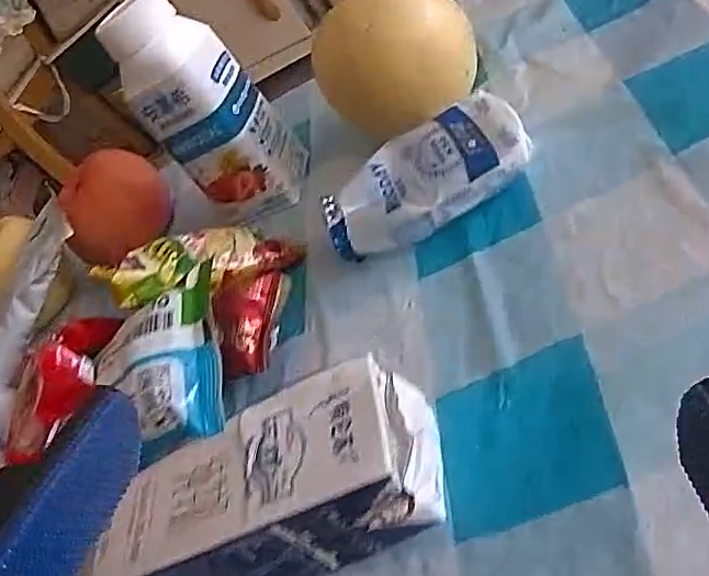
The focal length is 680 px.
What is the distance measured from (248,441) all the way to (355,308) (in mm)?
88

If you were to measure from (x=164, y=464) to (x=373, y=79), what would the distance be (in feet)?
0.645

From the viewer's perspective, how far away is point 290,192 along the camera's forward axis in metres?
0.378

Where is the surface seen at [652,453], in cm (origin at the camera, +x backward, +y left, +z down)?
(-18.4, -8.7, 5.2)

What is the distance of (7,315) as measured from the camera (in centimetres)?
34.9

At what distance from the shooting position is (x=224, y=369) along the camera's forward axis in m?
0.306

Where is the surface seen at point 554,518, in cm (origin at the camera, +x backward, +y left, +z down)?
(-19.0, -5.9, 7.1)

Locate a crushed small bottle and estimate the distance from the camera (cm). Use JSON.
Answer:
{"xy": [432, 179], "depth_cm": 29.3}

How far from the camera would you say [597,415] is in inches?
7.97

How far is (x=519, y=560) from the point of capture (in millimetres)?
189

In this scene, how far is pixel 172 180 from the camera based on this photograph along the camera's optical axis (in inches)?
19.09

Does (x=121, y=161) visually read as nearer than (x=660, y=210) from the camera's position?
No

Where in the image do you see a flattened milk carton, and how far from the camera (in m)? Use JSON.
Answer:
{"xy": [278, 490], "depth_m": 0.207}

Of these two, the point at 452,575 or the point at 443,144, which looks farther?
the point at 443,144

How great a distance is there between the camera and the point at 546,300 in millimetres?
240

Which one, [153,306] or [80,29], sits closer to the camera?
[153,306]

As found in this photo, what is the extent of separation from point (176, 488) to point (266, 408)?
0.150ft

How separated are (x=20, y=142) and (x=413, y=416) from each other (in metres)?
1.457

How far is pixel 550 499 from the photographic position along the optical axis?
0.639 ft

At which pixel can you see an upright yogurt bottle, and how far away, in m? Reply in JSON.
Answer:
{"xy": [201, 113], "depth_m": 0.335}
